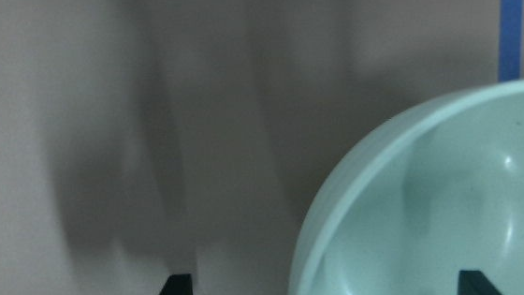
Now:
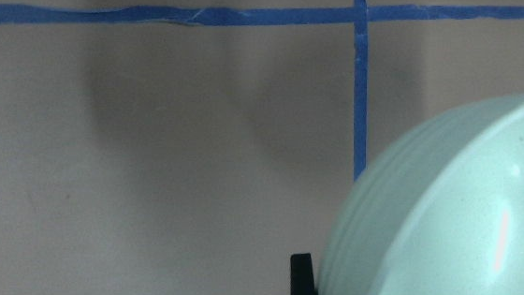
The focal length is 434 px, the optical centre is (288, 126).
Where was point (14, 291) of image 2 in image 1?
out of view
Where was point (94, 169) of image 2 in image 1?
[32, 32]
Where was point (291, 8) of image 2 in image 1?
out of view
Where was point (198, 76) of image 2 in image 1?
out of view
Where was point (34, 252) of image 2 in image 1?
out of view
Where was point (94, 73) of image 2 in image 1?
out of view
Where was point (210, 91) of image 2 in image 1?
out of view
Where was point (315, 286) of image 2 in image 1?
on the gripper
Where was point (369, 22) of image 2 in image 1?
out of view
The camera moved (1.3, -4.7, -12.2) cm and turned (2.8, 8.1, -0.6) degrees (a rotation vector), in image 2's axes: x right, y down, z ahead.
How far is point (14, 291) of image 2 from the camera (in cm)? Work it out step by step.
Same point in image 1: out of view, so can't triangulate
Estimated depth: about 23.8 cm
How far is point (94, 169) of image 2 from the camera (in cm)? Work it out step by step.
Same point in image 1: (32, 32)
Lens distortion: small
Corrected for the turn = (32, 32) rotated by (-2.8, -8.1, 0.6) degrees = (-55, 42)
Shift in x = -55 - 94 = -149 px
Pixels from centre = -55 - 288 = -343 px
Depth = (focal length * move right - pixels from centre * move ahead) / shift = (434 * 1.3 - (-343) * (-12.2)) / (-149) = (564.2 - 4184.6) / (-149) = -3620.4 / (-149) = 24.3 cm
